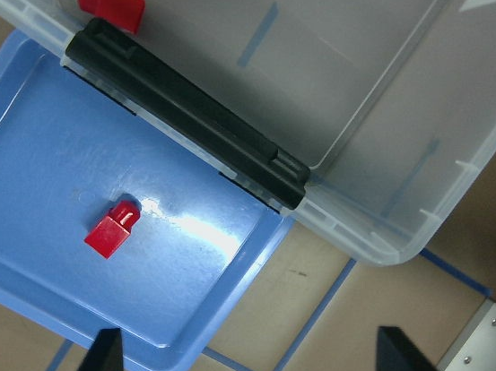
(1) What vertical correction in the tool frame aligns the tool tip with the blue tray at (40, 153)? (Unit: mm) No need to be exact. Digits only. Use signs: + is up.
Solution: +59
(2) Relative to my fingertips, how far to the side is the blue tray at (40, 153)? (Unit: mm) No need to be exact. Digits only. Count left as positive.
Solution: +195
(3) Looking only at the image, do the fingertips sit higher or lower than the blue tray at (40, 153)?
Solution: lower
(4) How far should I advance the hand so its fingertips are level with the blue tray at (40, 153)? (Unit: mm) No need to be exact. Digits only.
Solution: 272
